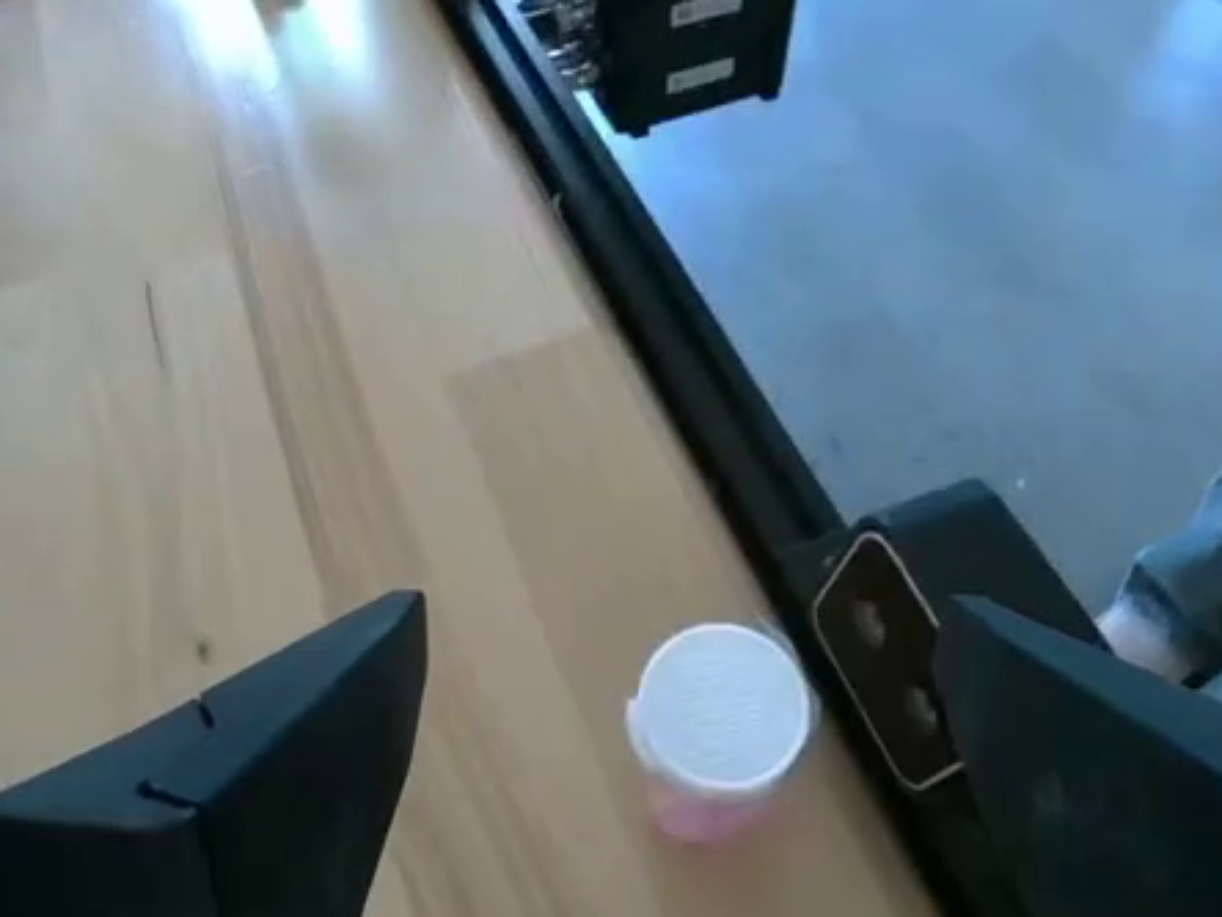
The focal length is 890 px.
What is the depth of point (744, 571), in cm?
22.1
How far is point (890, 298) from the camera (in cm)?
131.8
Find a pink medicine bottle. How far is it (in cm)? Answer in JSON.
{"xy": [719, 728], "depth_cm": 13.5}
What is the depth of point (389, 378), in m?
0.251
